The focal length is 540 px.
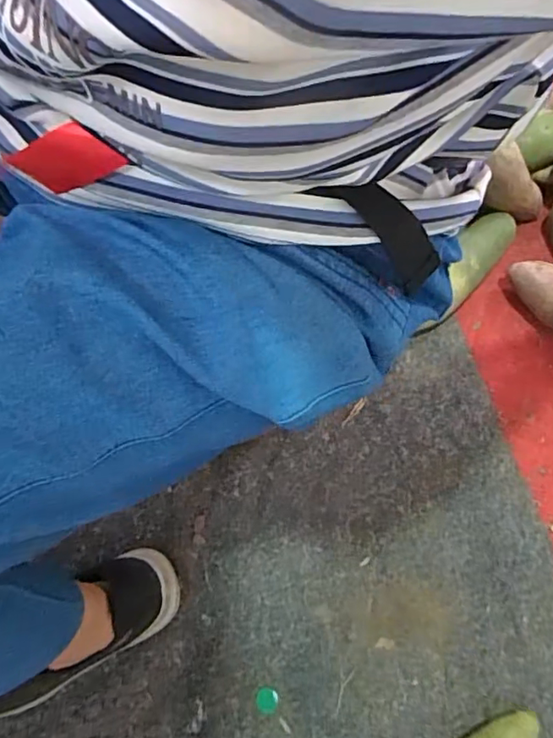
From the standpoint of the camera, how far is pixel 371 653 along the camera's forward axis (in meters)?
0.53

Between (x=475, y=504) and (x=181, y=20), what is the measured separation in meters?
0.55

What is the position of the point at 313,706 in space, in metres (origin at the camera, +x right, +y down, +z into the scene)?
(0.034, 0.316, 0.509)

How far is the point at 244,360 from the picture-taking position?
24.0cm

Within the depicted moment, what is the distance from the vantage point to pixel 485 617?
53.9 cm

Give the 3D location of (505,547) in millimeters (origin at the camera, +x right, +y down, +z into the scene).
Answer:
(235, 183, 557)

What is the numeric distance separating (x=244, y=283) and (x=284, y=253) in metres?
0.04

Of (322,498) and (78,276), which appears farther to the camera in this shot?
(322,498)

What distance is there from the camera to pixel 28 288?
0.19 m

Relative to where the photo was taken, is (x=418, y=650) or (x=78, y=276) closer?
(x=78, y=276)

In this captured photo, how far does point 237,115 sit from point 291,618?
0.48 m

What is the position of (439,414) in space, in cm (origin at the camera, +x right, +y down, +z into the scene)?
(18.4, 5.1, 61.3)

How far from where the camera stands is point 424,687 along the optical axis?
51.6cm

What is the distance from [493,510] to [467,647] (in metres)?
0.14

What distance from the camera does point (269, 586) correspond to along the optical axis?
54.5 cm

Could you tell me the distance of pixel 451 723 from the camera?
50.5 cm

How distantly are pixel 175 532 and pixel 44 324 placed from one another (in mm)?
414

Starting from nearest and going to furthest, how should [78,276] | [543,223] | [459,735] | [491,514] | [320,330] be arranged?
[78,276] → [320,330] → [459,735] → [491,514] → [543,223]

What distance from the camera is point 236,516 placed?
56.8 centimetres

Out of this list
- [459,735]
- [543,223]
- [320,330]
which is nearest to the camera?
[320,330]

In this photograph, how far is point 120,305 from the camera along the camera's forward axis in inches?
8.07

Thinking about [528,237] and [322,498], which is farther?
[528,237]

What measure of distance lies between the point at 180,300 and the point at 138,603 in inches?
14.22
